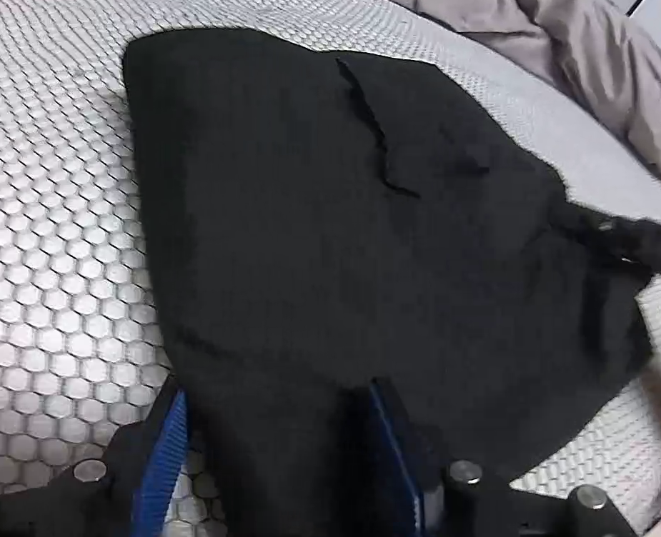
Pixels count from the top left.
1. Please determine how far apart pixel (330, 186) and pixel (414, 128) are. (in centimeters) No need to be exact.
Approximately 6 centimetres.
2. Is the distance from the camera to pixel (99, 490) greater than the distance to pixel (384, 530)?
No.
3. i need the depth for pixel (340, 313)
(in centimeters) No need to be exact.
Approximately 14 centimetres.
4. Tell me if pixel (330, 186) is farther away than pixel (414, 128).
No.
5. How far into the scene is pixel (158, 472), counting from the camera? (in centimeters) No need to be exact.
Approximately 8 centimetres.
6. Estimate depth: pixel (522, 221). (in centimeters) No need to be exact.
Approximately 20 centimetres.
